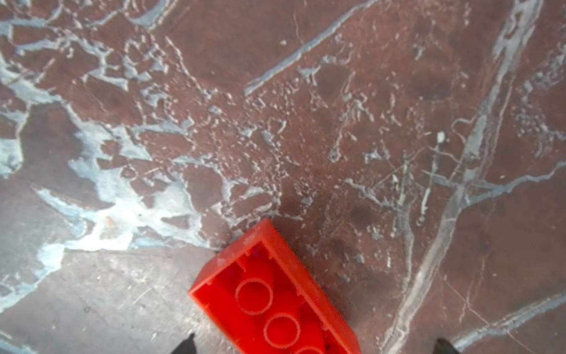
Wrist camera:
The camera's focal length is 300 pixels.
From the lens, point <56, 15> is about 11.6 centimeters away.
From the lens, point <251, 39> is about 11.4 centimeters away.
From the lens, point <128, 233> is about 12.9 centimeters away.
From the lens, point <46, 6> is about 11.5 centimeters away.
From the lens, point <504, 271> is about 12.6 centimeters away.
From the lens, point <171, 326> is about 13.6 centimeters away.
The depth of point <63, 69> is 11.9 centimeters.
From point <56, 15> to point <128, 233> it is 7.8 centimeters.
